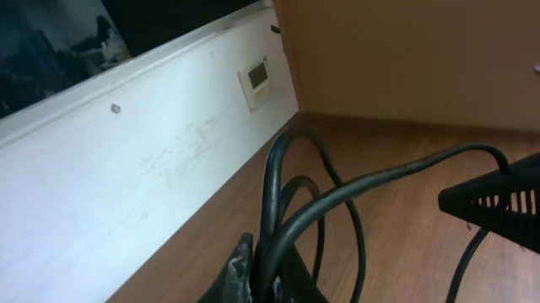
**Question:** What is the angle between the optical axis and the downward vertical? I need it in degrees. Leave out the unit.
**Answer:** 57

